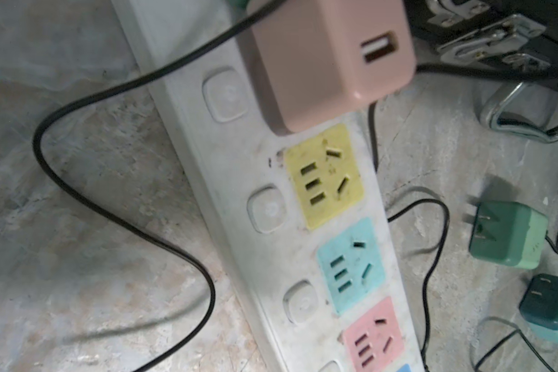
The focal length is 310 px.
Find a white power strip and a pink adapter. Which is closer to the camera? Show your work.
White power strip: pixel (316, 281), depth ≈ 13.6 cm
Pink adapter: pixel (334, 42), depth ≈ 7.6 cm
Compare the depths: 7.6 < 13.6
Closer: pink adapter
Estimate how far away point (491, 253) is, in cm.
21.7
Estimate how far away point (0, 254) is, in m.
0.112
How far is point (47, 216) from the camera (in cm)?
11.7
